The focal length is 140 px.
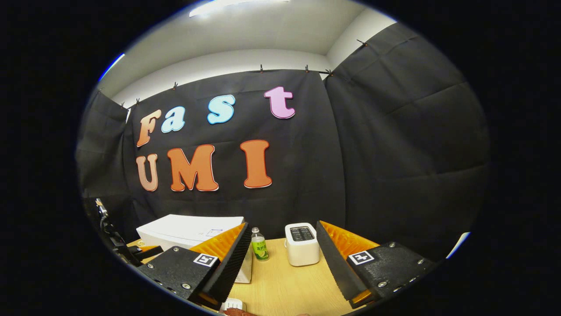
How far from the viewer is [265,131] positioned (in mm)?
814

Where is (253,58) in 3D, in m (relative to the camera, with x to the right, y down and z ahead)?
(-0.268, -1.079, 0.947)

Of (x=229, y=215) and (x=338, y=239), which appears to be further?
(x=229, y=215)

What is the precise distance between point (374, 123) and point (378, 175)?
321 millimetres

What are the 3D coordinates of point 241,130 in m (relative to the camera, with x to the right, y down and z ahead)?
(-0.240, -0.202, 0.773)

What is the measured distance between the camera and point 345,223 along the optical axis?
32.01 inches

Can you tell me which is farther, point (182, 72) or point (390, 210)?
point (182, 72)

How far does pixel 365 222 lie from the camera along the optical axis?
0.657 meters

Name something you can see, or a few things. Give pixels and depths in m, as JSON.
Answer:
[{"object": "green-labelled bottle", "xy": [259, 246], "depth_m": 0.472}]

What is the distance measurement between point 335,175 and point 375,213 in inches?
14.65

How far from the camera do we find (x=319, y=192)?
81.8 cm

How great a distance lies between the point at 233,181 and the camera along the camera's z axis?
753mm

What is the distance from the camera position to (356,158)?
78.1cm

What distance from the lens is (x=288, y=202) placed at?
0.793 metres

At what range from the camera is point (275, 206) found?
2.564ft

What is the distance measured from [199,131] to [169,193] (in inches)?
20.07

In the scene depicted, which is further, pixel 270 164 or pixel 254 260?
pixel 270 164

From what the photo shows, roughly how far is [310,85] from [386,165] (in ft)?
2.719
